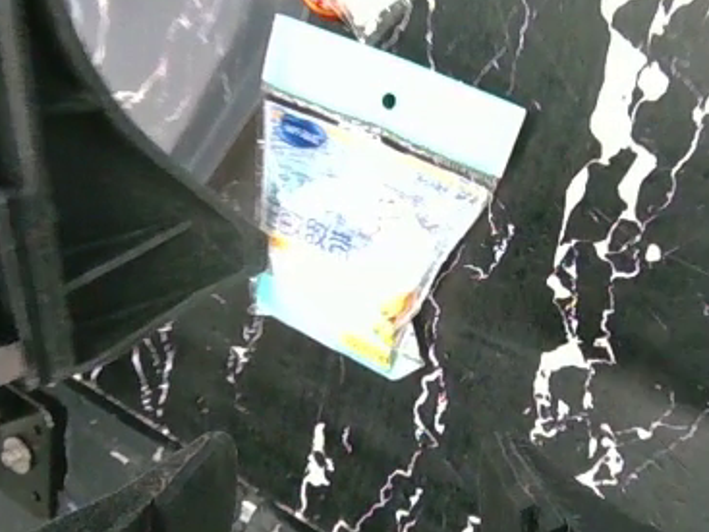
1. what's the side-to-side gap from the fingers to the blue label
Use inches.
0.8 inches to the left.
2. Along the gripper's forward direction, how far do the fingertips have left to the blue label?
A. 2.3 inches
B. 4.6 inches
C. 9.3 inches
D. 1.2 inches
B
